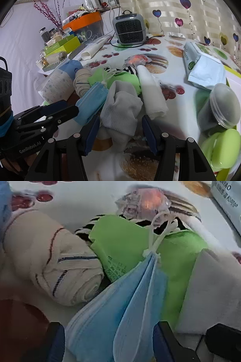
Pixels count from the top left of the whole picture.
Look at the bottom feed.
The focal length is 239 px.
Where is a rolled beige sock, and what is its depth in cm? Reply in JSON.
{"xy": [58, 263], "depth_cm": 14.6}
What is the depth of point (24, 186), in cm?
27.3
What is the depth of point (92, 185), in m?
0.300
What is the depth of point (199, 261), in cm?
16.1
